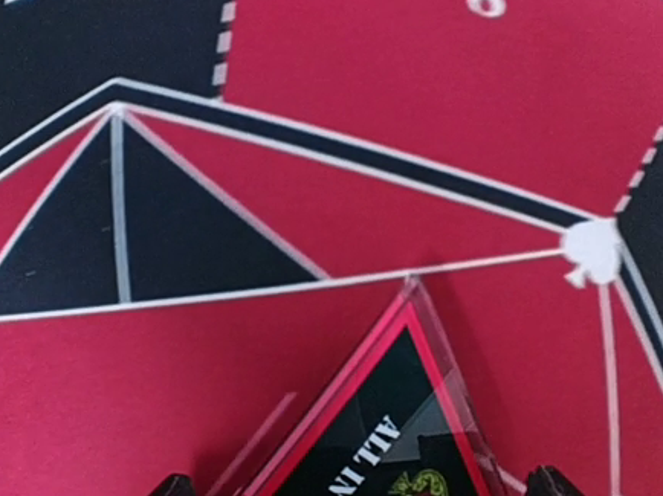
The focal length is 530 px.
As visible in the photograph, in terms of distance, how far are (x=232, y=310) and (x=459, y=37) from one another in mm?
77

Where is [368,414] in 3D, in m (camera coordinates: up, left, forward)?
(-0.030, -0.007, 0.093)

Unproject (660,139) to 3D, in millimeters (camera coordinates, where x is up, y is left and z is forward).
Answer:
(26, -81, 110)

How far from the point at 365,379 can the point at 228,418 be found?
0.03 m

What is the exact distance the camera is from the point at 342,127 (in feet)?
0.35

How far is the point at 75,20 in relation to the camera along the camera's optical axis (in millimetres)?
106

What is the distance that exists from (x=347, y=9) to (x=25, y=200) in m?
0.08

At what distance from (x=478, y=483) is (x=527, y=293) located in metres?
0.04

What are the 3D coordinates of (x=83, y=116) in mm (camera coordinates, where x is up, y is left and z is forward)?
(28, 54, 104)

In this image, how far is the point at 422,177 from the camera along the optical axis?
0.11m

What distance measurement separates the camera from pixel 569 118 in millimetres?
109

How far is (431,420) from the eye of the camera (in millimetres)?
93

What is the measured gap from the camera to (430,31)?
0.358 ft

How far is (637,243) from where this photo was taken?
0.11 metres

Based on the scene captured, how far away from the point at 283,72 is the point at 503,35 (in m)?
0.05

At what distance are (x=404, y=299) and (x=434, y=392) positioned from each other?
0.060ft

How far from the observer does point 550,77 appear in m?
0.11

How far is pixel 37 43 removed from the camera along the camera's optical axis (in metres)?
0.10
